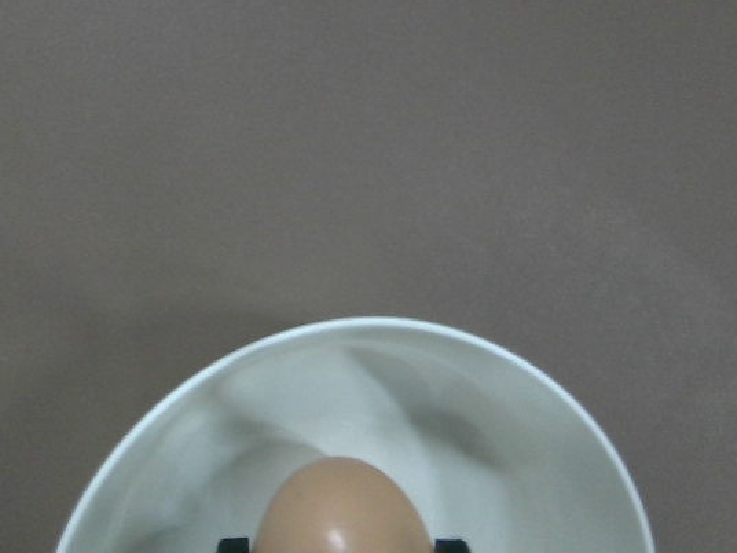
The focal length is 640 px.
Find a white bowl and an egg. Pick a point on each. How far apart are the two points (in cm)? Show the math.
White bowl: pixel (506, 467), depth ≈ 15.4 cm
Egg: pixel (338, 505), depth ≈ 13.4 cm
Gap across the image ≈ 4.2 cm
Depth gap = 15.4 - 13.4 = 2.0 cm
Straight-line distance = √(gap across the image² + depth gap²) = √(4.2² + 2.0²) = 4.7 cm
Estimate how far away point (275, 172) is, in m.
0.165
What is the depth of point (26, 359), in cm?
15.5
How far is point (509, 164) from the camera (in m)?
0.175
